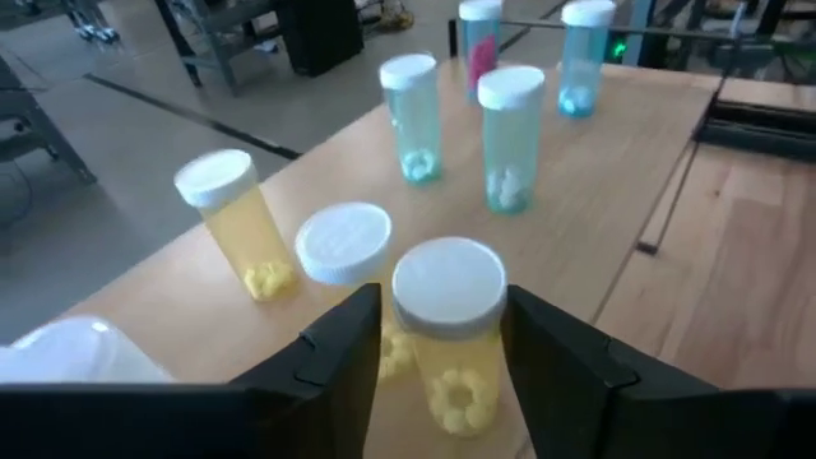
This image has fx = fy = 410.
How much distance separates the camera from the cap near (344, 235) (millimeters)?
112
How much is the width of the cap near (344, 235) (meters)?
0.026
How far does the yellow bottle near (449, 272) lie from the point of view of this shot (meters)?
0.095
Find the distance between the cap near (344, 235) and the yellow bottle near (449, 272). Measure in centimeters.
3.3
